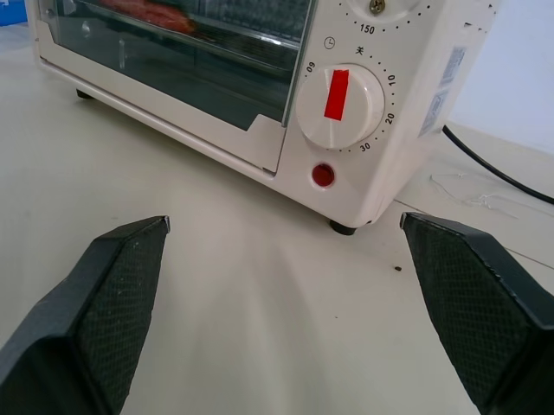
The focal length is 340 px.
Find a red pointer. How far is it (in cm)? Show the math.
Pixel: (339, 104)
Endpoints: (332, 118), (342, 69)
Span in pixels = √((342 − 332)² + (118 − 69)²) = 50 px
True span ≈ 2.3 cm
Distance from the camera = focal length × true span / span in pixels = 340 × 2.3 / 50 = 15.6 cm
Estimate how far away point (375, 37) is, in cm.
16.4
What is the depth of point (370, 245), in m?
0.226
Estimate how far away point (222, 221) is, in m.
0.225
